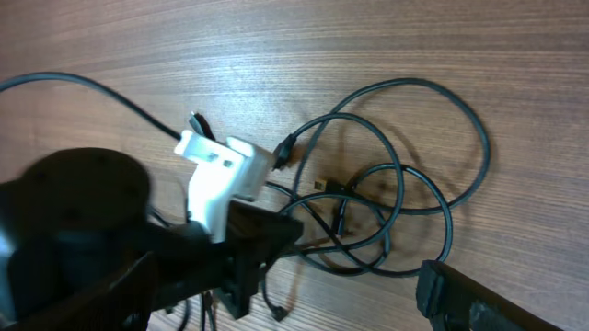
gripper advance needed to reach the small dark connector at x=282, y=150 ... 8.9in
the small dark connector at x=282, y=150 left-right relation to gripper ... left
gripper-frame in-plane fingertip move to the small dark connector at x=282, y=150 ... 0.4in left, 1.9in down
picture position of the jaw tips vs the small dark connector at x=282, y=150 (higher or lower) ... lower
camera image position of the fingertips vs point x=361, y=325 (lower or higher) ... higher
